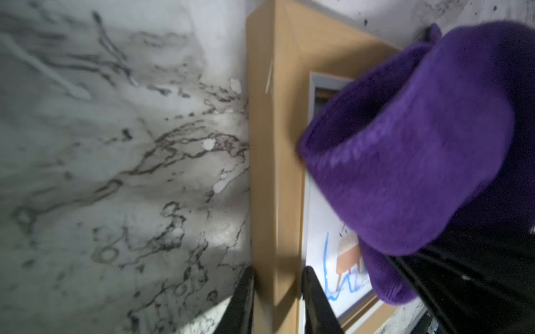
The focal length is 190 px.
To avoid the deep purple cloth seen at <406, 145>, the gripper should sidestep left.
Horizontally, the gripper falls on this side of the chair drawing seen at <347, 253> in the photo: left
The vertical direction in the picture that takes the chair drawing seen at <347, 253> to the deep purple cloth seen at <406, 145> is up.
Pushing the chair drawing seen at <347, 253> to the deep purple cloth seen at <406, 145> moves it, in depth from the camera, closer
